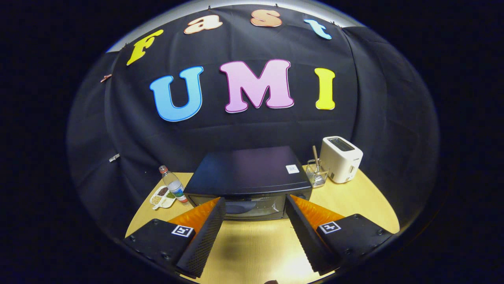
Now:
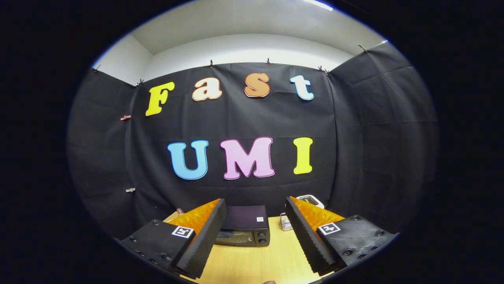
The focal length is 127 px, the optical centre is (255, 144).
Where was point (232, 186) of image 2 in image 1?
[237, 122]
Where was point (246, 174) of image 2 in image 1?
[257, 104]
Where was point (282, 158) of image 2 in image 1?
[302, 87]
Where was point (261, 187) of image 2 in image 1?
[277, 123]
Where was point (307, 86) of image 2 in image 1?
[323, 29]
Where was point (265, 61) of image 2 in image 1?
[274, 5]
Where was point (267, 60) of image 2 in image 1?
[276, 5]
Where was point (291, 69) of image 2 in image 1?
[303, 14]
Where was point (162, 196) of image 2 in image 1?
[150, 153]
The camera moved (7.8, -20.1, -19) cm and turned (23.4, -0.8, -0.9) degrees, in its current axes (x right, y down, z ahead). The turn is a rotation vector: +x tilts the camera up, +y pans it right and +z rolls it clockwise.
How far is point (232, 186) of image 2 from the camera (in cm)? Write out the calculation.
In image 1: (237, 122)
Lens distortion: too large to triangulate
Depth ≈ 83.6 cm
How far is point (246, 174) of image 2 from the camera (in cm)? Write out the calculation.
In image 1: (257, 104)
Lens distortion: too large to triangulate
Depth ≈ 84.6 cm
